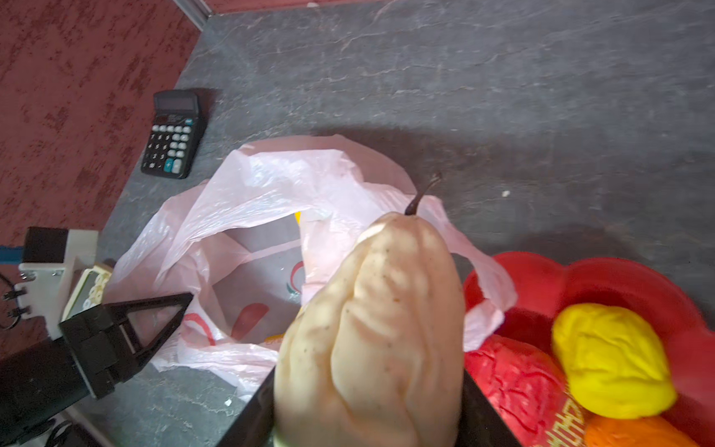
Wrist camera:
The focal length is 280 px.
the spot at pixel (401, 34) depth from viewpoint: 42.0 cm
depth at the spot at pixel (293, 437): 6.9 cm
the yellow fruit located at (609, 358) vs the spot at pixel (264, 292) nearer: the yellow fruit located at (609, 358)
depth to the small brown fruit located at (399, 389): small brown fruit not found
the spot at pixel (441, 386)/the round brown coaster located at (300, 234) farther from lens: can't see any round brown coaster
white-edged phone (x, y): not in the image
